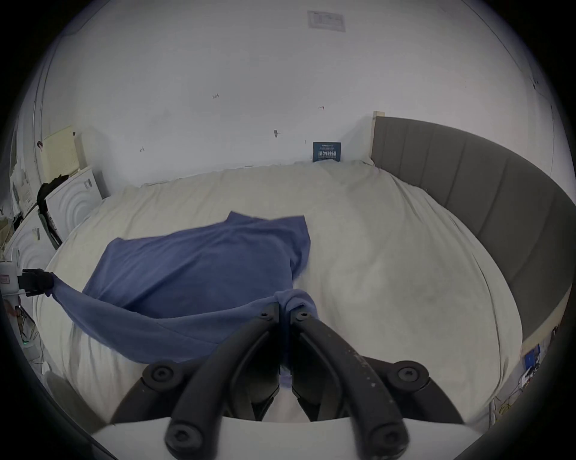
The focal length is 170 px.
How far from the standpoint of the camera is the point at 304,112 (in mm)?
825

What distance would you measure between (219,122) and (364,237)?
3.226 ft

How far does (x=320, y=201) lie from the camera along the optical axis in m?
0.49

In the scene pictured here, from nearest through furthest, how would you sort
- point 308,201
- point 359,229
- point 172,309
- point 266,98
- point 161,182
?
point 172,309 < point 359,229 < point 308,201 < point 266,98 < point 161,182

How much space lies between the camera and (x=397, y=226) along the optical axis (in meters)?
0.37

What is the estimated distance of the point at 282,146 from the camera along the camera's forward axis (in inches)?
36.97

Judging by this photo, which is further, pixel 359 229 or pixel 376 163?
pixel 376 163

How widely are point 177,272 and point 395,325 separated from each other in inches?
15.51

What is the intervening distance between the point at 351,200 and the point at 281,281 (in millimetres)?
346

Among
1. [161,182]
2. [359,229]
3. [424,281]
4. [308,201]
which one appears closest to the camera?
[424,281]

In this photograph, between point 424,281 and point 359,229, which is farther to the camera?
point 359,229

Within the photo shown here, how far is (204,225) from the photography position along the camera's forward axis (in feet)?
1.41

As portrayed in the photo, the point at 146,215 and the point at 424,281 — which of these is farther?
the point at 146,215

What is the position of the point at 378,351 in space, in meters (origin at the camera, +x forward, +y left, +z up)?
(0.179, -0.128, -0.171)

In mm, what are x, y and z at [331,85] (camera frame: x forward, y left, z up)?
(722, -246, 833)

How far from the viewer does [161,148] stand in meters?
0.85

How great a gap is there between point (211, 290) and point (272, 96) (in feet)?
3.25

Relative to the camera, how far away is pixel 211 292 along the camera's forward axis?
0.831 feet

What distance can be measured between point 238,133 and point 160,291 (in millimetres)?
931

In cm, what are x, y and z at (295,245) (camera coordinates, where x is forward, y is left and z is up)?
(33.6, -1.4, -2.9)

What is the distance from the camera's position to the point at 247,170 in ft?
2.78

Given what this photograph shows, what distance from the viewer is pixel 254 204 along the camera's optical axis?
19.97 inches

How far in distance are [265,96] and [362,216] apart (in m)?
0.86
